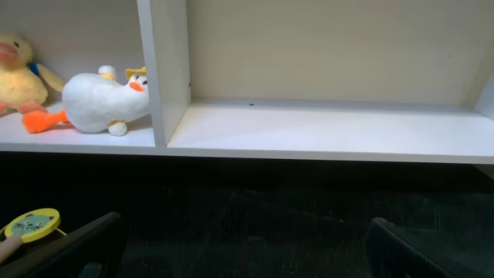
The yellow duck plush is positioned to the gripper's left.
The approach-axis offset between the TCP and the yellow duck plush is 11.4 inches.
